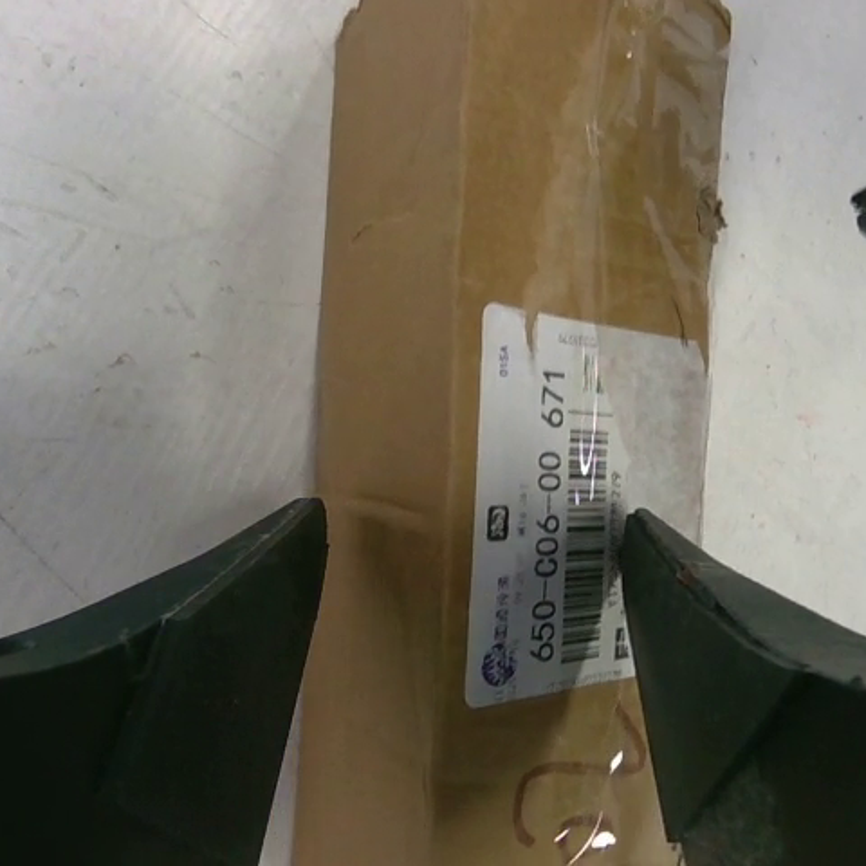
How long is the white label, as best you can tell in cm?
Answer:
7.7 centimetres
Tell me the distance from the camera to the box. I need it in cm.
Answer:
14.0 centimetres
